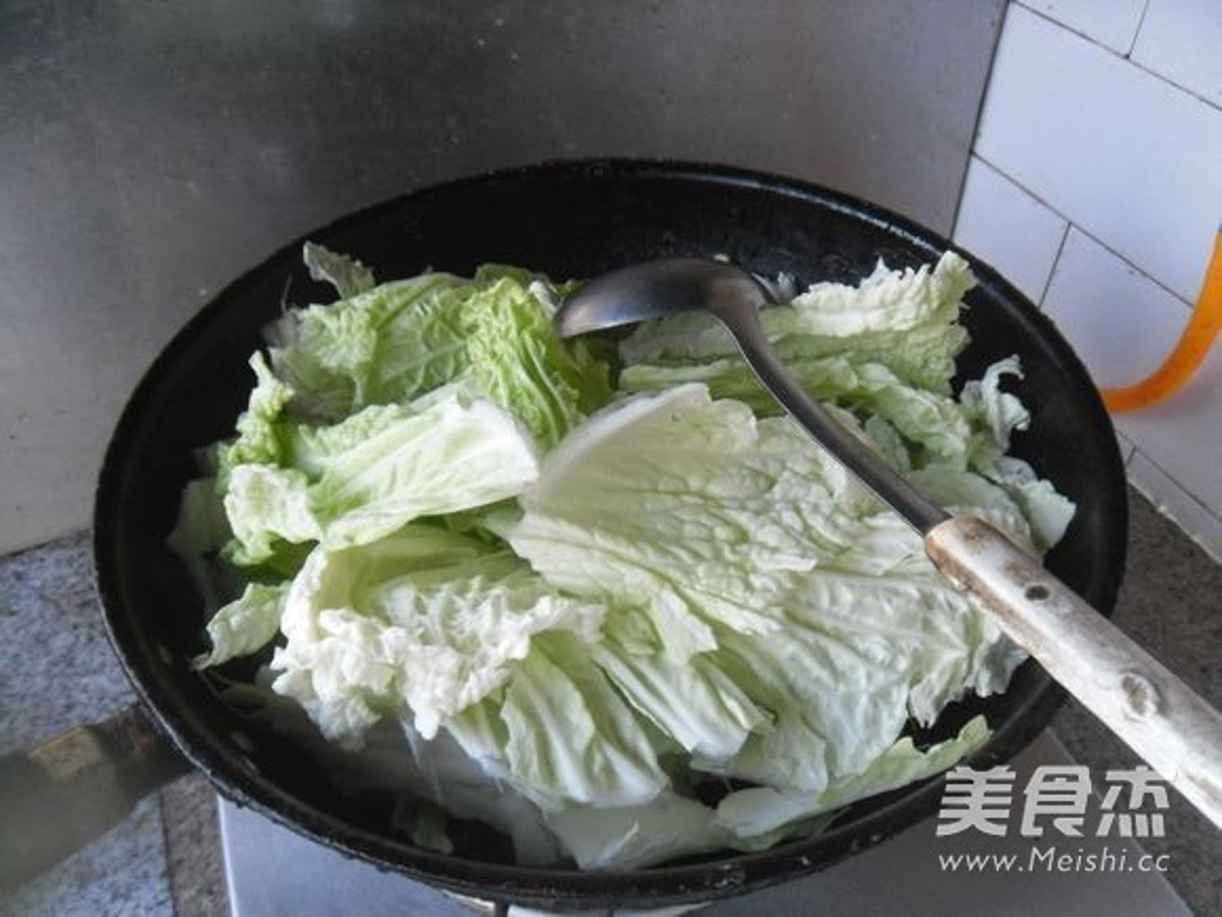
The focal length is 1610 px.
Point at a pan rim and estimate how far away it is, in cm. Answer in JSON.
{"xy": [523, 875], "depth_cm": 50.8}
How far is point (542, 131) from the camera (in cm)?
75.4
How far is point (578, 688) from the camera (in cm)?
56.3
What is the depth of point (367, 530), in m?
0.563
